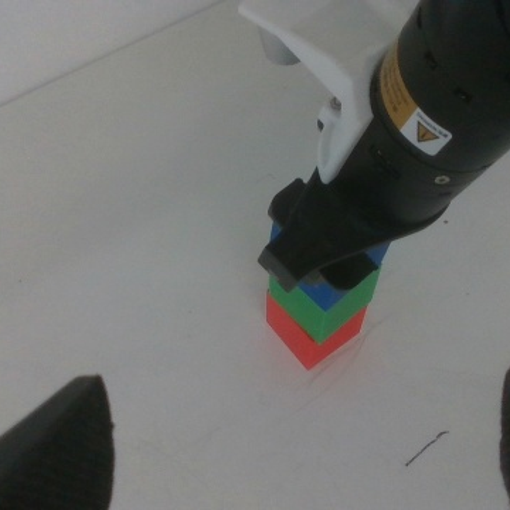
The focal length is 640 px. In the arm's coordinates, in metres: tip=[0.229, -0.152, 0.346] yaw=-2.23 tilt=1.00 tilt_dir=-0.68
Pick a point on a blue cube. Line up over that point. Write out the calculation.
Blue cube: at (326, 289)
Where the gripper would land: below the image
Error right in the image ~ 0.020 m
Error up in the image ~ 0.159 m
Image right, in the arm's axes = (cos(yaw), sin(yaw)) = (cos(-2.23), sin(-2.23)) = (-0.612, -0.790)
Image up, in the arm's axes = (-sin(yaw), cos(yaw)) = (0.790, -0.612)
Move = error right * image right + error up * image up = 0.020 * (-0.612, -0.790) + 0.159 * (0.790, -0.612) = (0.113, -0.113) m
Target = tip + move = (0.229, -0.152) + (0.113, -0.113) = (0.342, -0.265) m
Length of the move = sqrt(0.113**2 + (-0.113)**2) = 0.160 m
Lined up already (within 0.02 m)? 0.160 >= 0.02, so no
